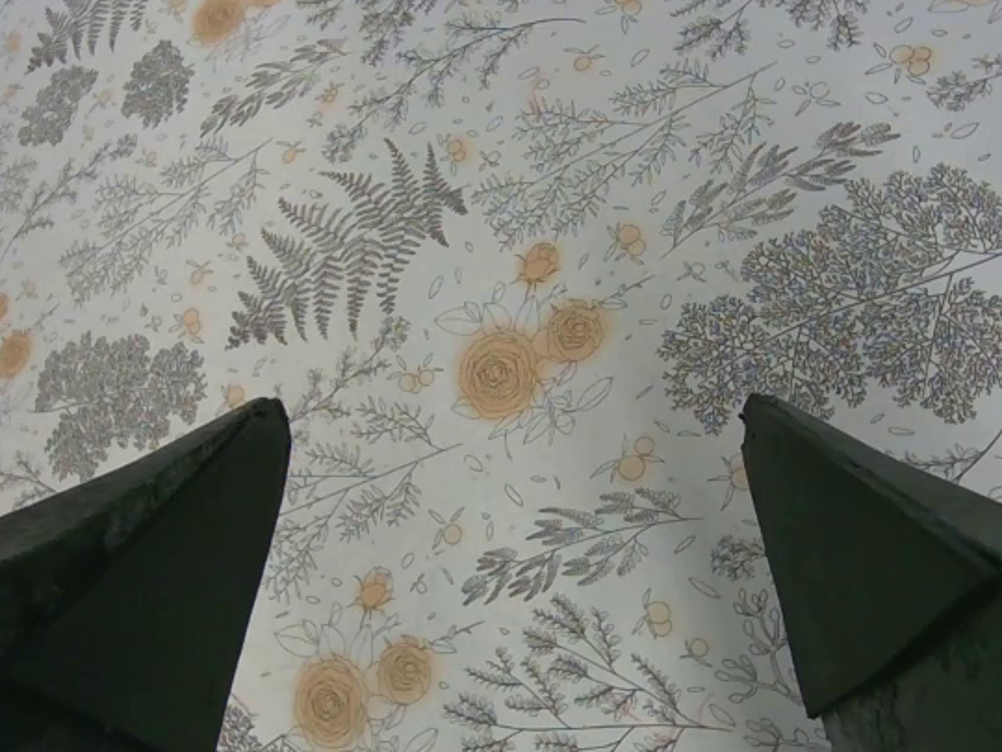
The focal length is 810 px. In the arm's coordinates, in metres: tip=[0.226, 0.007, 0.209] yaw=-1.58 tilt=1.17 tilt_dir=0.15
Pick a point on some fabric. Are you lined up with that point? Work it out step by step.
Fabric: pixel (847, 112)
Spot straight below the gripper: (698, 481)
Offset right in the picture ≈ 0.075 m
Offset up in the picture ≈ 0.158 m
Picture right, in the arm's axes = (cos(yaw), sin(yaw)) = (cos(-1.58), sin(-1.58)) = (-0.009, -1.000)
Picture up, in the arm's axes = (-sin(yaw), cos(yaw)) = (1.000, -0.009)
Move = offset right × picture right + offset up × picture up = 0.075 × (-0.009, -1.000) + 0.158 × (1.000, -0.009) = (0.157, -0.076) m
Target = tip + move = (0.226, 0.007) + (0.157, -0.076) = (0.383, -0.069) m
Length of the move = √(0.157² + (-0.076)²) = 0.174 m
Lined up (within 0.02 m)? 0.174 ≥ 0.02, so no
